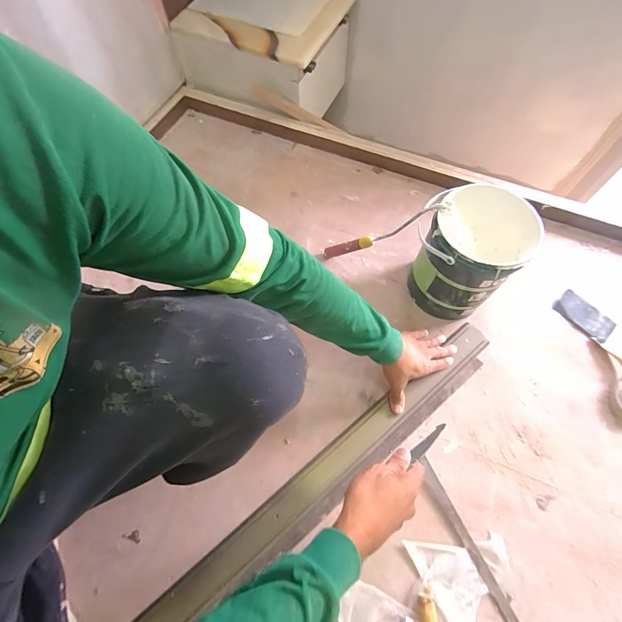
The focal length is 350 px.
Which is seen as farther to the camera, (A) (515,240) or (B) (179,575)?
(A) (515,240)

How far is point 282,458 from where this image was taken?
61.1cm

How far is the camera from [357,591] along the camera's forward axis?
521mm

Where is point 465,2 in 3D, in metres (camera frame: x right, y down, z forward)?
(0.360, -0.716, 0.803)

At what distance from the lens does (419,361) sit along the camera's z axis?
0.586m

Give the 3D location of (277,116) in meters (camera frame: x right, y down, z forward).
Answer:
(-0.086, -0.509, 0.905)

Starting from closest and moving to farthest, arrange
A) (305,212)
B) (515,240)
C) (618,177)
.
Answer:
(515,240)
(305,212)
(618,177)

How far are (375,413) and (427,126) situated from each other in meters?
1.027

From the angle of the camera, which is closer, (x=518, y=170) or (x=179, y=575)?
(x=179, y=575)

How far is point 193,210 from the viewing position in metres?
0.282

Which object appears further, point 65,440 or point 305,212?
point 305,212

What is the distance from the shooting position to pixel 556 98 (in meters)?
0.926

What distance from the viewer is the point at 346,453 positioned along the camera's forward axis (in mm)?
616

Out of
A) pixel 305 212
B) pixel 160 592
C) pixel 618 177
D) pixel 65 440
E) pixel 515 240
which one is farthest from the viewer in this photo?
pixel 618 177

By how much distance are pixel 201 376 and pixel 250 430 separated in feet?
0.215

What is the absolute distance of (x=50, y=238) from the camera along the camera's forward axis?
205 mm

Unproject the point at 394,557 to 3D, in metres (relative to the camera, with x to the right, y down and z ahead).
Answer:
(0.132, 0.389, 0.546)

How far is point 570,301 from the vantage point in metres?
0.720

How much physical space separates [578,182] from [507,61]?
44.0 centimetres

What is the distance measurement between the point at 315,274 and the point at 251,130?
2.395 feet

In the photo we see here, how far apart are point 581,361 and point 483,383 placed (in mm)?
199

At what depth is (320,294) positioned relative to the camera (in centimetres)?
43.9

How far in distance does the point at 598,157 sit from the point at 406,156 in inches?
23.97
